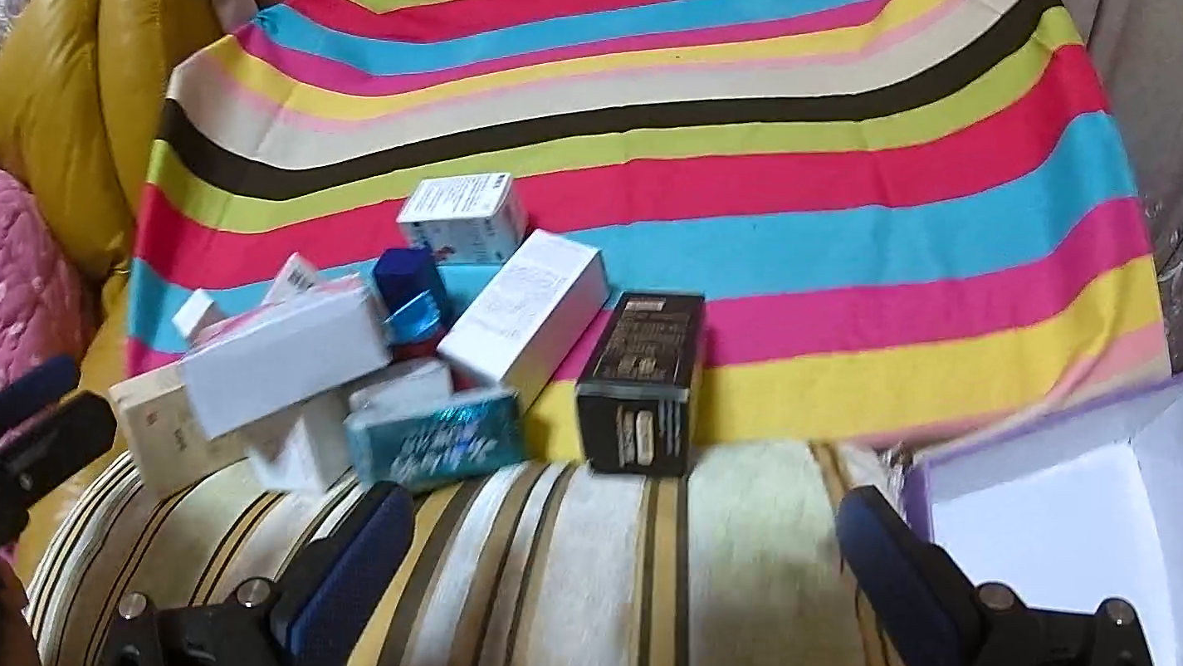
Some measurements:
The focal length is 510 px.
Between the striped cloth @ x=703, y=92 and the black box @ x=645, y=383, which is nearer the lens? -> The nearer one is the black box.
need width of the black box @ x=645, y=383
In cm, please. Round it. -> I'd estimate 4 cm.
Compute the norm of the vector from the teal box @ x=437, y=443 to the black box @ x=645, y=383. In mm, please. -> Just about 81 mm.
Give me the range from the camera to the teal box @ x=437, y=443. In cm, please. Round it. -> Close to 18 cm.
